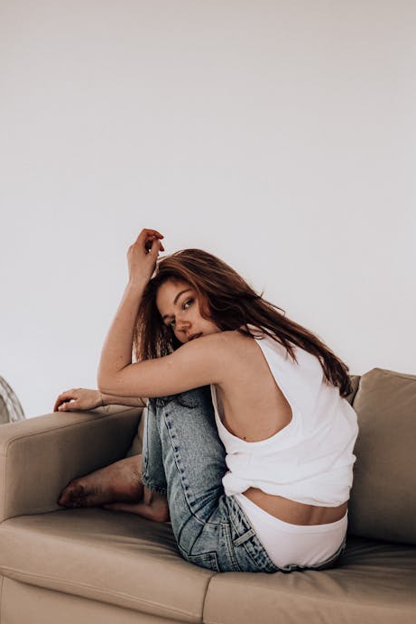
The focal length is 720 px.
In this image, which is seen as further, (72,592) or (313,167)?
(313,167)

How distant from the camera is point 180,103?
9.58 ft

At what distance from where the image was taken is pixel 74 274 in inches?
124

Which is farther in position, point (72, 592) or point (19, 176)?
point (19, 176)

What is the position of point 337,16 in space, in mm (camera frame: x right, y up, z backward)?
(464, 1060, -2611)

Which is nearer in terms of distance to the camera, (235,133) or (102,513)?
(102,513)

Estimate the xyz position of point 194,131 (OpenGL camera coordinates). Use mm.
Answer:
(-54, 720, -2896)

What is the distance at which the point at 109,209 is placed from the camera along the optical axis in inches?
121

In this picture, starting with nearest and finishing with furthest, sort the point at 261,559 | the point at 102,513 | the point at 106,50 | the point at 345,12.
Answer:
the point at 261,559, the point at 102,513, the point at 345,12, the point at 106,50

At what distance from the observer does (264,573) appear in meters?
1.58

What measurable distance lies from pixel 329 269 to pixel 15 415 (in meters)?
1.21

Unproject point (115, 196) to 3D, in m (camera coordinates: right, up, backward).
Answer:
(-0.39, 0.49, -3.06)

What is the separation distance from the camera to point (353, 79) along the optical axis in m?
2.60

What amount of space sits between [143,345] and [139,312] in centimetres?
9

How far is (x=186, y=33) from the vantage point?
290 cm

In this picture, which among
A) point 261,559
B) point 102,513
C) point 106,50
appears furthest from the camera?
point 106,50

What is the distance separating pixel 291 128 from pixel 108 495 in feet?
4.92

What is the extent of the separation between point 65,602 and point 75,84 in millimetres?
2198

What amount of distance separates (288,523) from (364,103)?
63.5 inches

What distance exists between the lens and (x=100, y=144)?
3088mm

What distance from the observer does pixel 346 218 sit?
2612 millimetres

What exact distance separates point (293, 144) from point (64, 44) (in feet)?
3.84

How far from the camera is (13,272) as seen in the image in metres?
3.30
